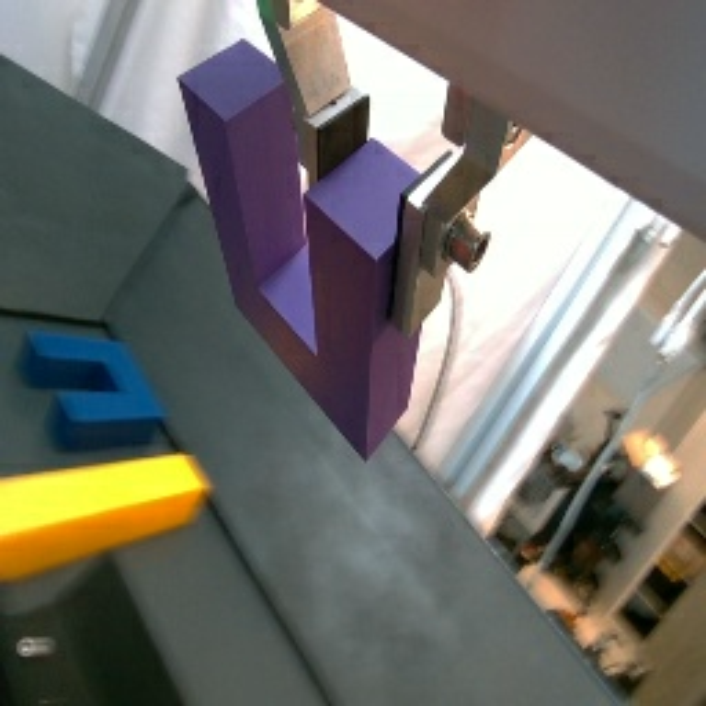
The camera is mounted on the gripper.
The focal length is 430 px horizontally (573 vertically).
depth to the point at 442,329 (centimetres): 61
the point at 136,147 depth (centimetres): 60
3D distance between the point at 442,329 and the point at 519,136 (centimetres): 52
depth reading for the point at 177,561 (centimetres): 39
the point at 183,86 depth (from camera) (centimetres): 16
